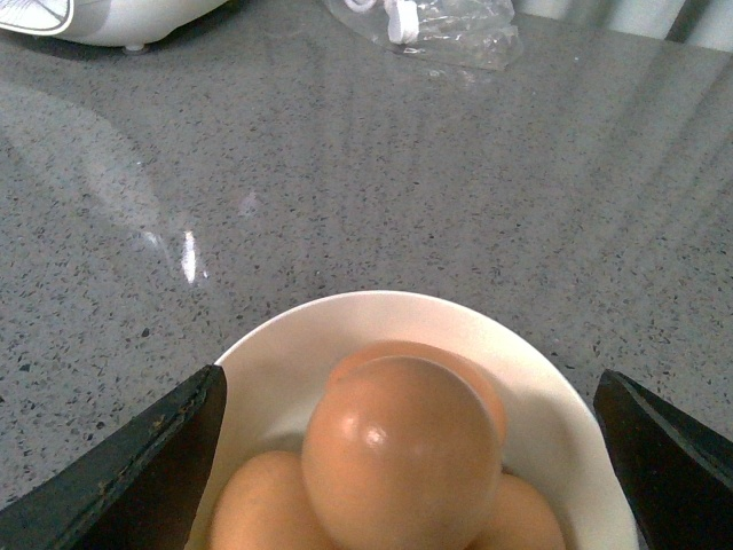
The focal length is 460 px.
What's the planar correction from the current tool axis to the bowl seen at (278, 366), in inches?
You'd move 1.4 inches left and 0.9 inches down.

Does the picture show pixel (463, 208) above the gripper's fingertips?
Yep.

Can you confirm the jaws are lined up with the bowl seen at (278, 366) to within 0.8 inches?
nope

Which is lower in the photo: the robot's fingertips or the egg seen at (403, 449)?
The egg seen at (403, 449) is lower in the photo.

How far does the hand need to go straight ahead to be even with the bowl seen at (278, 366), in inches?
1.2 inches or so.

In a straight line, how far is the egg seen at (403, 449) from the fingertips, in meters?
It measures 0.018 meters.

